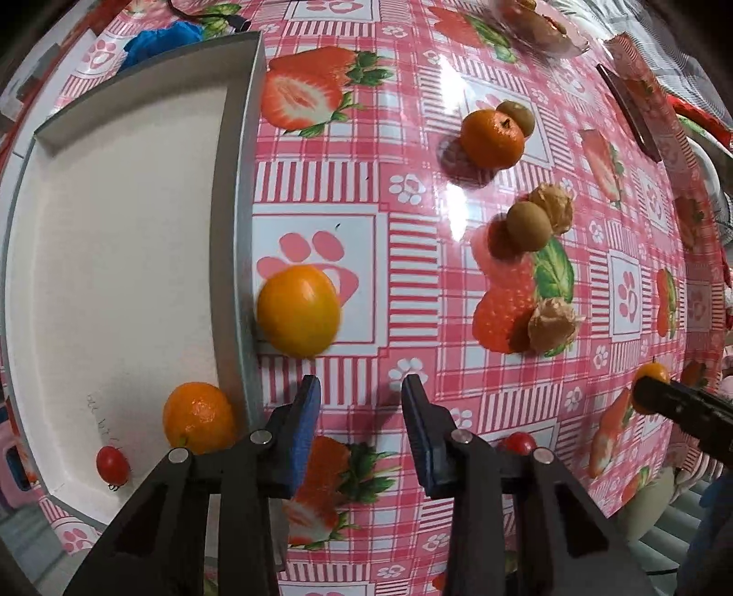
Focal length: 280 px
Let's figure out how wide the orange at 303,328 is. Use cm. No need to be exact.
3 cm
